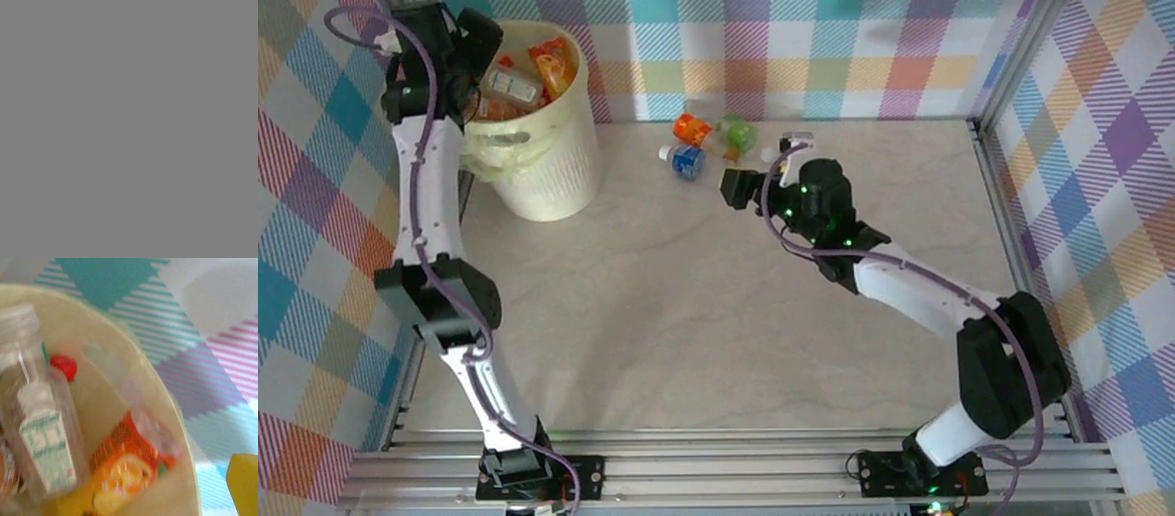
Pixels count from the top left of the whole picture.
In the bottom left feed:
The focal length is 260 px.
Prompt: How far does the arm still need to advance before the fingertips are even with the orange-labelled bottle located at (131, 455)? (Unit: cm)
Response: around 9.8 cm

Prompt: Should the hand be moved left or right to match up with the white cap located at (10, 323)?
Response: left

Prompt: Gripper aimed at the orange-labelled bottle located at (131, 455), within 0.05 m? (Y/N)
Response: N

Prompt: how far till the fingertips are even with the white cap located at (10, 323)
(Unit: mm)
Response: around 108 mm

